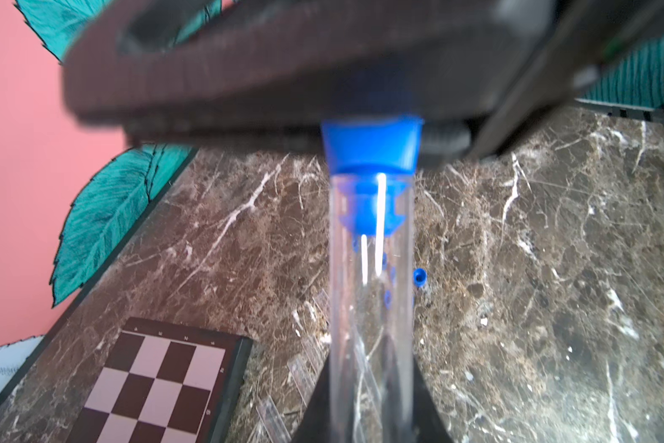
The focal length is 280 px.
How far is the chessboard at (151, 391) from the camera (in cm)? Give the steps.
Real size ~ 14.7 cm
Opposite edges: (95, 382), (234, 406)
Size in pixels = sqrt((234 - 95)**2 + (406 - 382)**2) = 141 px
Depth = focal length * real size / size in pixels = 280 * 14.7 / 141 = 29.2 cm
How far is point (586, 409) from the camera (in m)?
0.254
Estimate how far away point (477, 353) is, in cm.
28.6
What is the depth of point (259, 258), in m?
0.369
